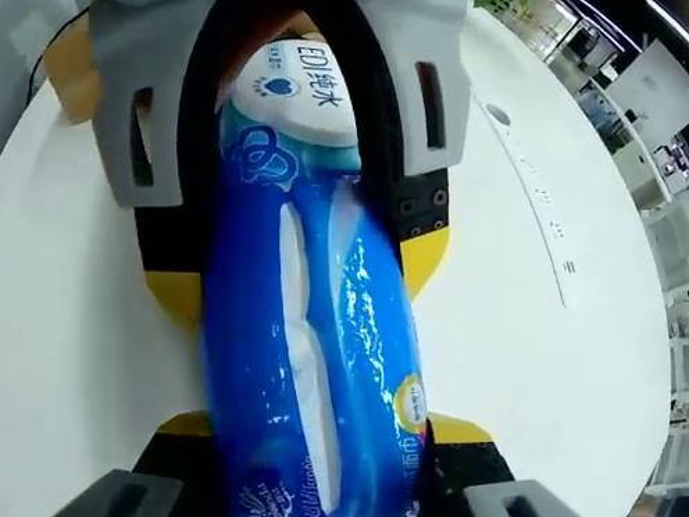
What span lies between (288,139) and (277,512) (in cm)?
13.8

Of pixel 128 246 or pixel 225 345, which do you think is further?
pixel 128 246

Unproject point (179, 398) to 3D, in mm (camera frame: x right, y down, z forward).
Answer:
(-84, 71, 121)

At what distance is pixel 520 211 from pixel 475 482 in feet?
0.857

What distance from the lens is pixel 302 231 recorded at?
92mm

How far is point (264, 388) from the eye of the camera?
0.071m

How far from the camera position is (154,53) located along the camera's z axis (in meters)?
0.047

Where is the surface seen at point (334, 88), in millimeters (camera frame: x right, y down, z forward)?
(-4, -91, 138)

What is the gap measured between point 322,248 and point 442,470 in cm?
7.5

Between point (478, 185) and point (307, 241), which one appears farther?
point (478, 185)

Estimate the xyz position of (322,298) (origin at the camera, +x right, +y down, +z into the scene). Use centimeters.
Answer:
(-0.6, 1.1, 8.4)

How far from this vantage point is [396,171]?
0.084m

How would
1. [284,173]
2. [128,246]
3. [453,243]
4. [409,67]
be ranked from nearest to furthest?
[409,67] → [284,173] → [128,246] → [453,243]

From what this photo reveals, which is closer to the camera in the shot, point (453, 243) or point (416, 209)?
point (416, 209)

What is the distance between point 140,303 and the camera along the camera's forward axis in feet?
0.434

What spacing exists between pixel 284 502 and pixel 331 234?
3.20 inches

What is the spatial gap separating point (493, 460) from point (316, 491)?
5.1 centimetres

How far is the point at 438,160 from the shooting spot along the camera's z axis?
8.2cm

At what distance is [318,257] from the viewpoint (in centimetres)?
8.9

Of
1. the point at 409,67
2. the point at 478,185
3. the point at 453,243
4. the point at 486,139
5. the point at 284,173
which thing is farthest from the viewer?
the point at 486,139

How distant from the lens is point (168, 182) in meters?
0.066

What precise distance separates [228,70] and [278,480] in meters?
0.122

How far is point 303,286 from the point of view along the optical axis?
0.085 metres
